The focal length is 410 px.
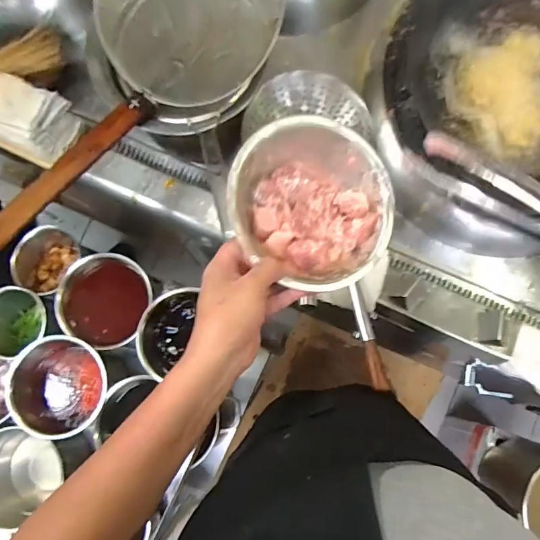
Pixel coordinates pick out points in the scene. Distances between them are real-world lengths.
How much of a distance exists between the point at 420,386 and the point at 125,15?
1.308m

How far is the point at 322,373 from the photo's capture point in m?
1.479

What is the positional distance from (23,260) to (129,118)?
0.296 m

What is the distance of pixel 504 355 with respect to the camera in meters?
0.671

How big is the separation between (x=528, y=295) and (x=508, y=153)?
286 millimetres

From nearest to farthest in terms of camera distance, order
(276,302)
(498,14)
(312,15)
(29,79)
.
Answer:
1. (276,302)
2. (498,14)
3. (29,79)
4. (312,15)

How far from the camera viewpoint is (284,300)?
1.356 ft

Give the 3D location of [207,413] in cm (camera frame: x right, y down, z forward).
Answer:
(-5.4, 12.9, 35.0)

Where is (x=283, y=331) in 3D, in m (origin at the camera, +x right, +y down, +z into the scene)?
(0.050, 0.226, 1.404)

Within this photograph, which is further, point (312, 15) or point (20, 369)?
point (312, 15)

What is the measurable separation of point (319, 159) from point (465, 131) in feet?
1.076

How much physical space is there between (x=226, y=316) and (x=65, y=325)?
446 mm

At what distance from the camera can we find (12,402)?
2.121ft

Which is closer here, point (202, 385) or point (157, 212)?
point (202, 385)

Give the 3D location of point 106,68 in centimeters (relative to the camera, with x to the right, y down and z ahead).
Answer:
(-25.6, -30.7, 73.8)

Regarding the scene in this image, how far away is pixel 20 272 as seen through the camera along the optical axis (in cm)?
72.9

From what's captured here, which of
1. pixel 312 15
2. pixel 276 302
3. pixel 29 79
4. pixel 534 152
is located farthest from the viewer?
pixel 312 15

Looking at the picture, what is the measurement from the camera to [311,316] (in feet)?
4.752

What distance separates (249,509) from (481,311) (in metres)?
0.562

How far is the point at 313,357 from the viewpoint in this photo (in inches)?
57.39

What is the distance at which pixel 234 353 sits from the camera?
1.151 feet

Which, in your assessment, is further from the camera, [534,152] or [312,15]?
[312,15]

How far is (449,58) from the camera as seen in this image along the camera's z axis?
0.684m
